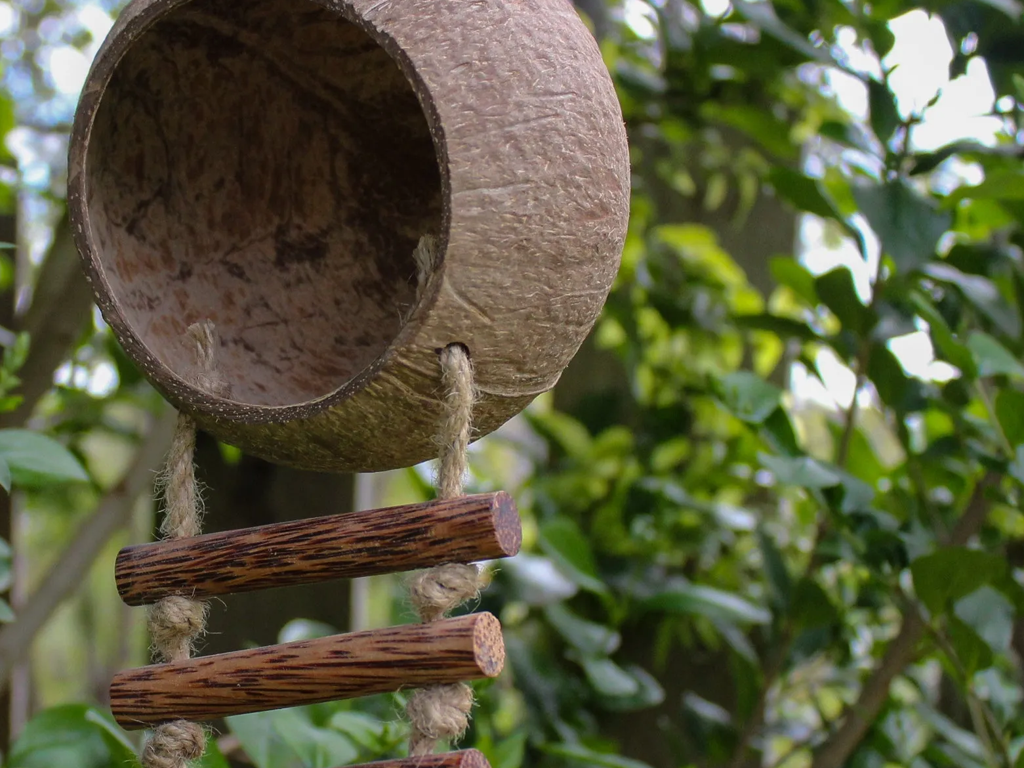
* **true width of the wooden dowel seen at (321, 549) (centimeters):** 1.4
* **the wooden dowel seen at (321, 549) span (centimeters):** 9.3
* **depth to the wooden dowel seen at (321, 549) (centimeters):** 49.2
